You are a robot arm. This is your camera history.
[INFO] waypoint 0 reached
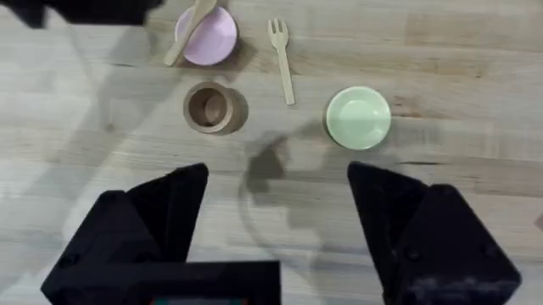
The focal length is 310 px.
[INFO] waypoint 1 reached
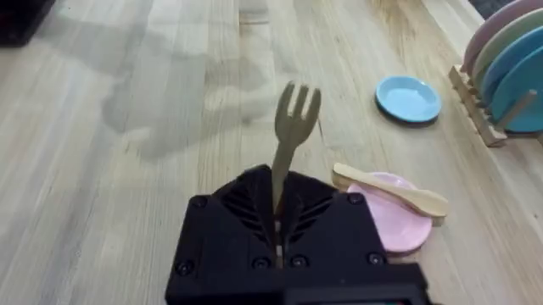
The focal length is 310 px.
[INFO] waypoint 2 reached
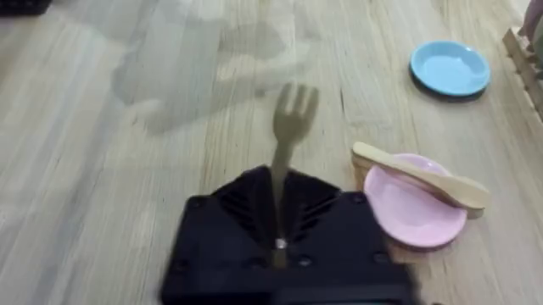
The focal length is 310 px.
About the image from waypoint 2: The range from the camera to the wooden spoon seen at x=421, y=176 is 250 mm.
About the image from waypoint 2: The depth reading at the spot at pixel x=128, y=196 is 270 mm.
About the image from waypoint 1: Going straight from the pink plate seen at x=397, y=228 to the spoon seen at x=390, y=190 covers 35 mm.
